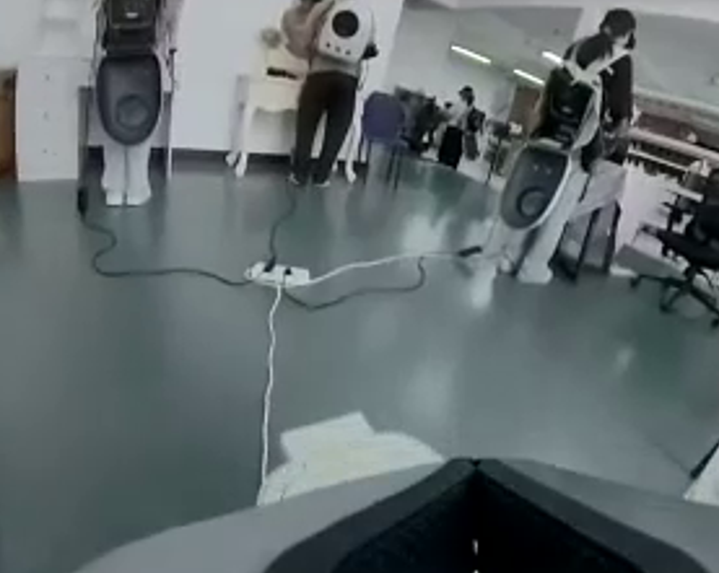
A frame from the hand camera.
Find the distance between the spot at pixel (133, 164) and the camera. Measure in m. 1.99
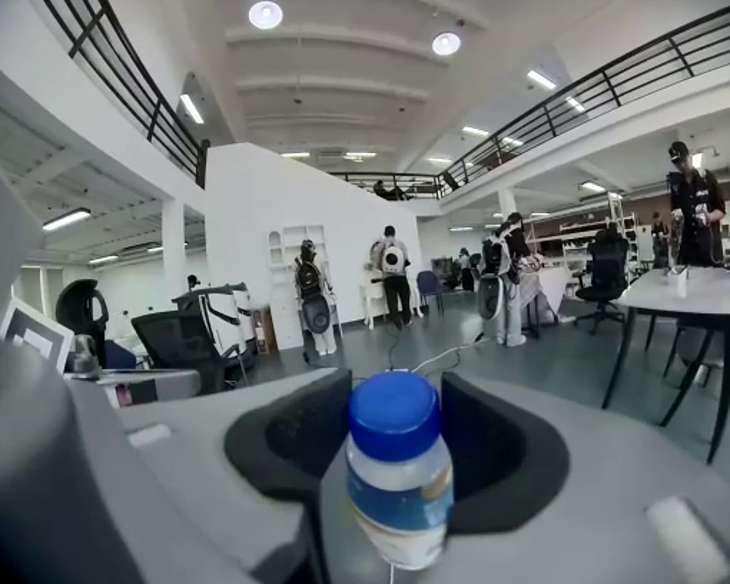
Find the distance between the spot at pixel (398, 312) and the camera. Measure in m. 3.52
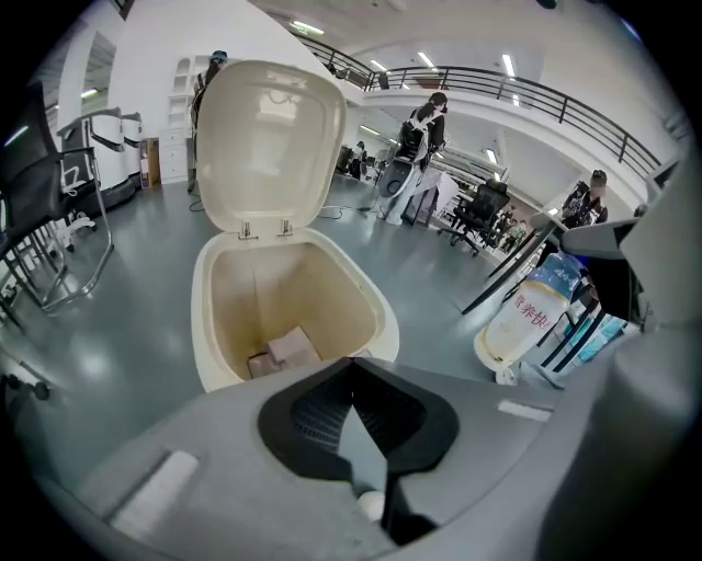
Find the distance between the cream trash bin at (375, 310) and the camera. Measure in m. 0.22
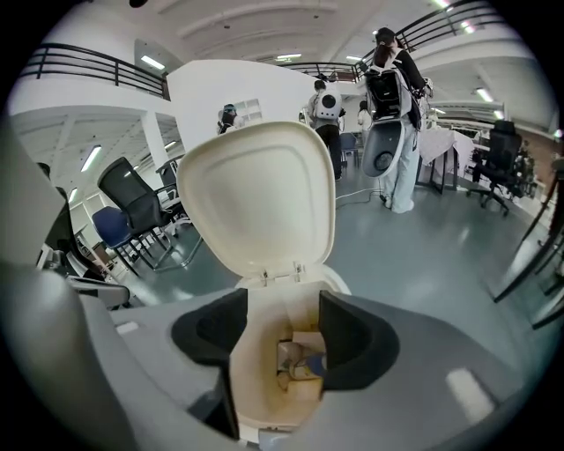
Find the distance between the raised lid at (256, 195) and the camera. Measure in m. 0.17
